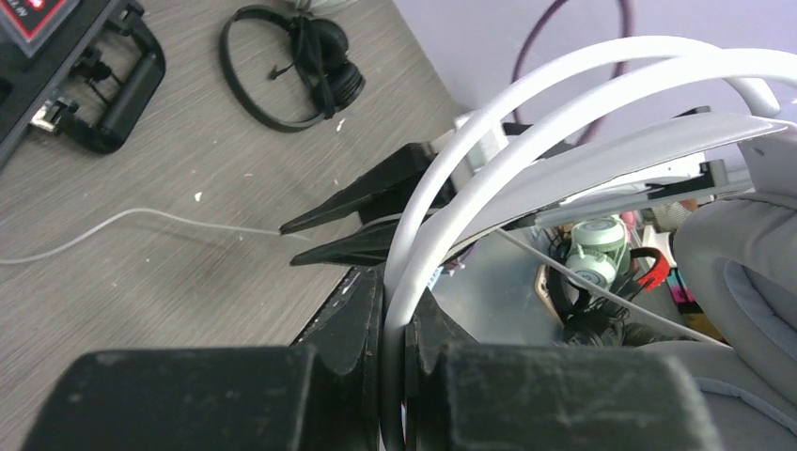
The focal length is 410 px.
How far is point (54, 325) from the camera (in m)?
0.34
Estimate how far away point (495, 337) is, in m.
0.75
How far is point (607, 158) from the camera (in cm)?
11.5
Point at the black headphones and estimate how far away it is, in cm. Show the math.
Pixel: (320, 41)
Opposite edges: (231, 88), (345, 35)
Size in the image = √((345 − 231)² + (88 − 35)²) = 126 px
Real size ≈ 16.2 cm
Depth = focal length × real size ÷ size in the image = 410 × 16.2 ÷ 126 = 52.7 cm
